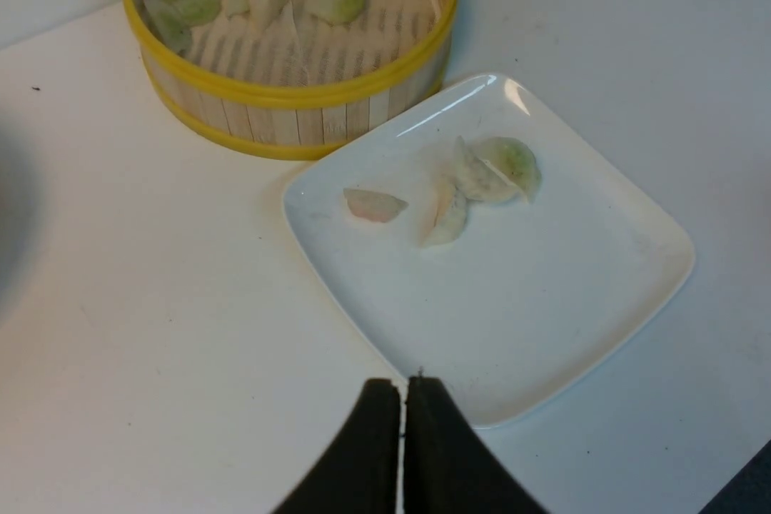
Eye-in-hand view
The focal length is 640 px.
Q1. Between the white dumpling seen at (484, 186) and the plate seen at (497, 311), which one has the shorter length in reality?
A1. The white dumpling.

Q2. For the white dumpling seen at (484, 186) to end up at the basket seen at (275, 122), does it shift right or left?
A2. Left.

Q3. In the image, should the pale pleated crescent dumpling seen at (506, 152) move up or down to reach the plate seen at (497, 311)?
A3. Down.

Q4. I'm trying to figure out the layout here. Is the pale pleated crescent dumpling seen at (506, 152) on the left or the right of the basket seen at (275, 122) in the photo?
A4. Right.

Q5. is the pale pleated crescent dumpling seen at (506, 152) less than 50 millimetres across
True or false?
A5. True.

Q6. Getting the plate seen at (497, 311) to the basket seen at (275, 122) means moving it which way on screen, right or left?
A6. Left.

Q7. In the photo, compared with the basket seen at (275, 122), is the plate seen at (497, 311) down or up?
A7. Down.

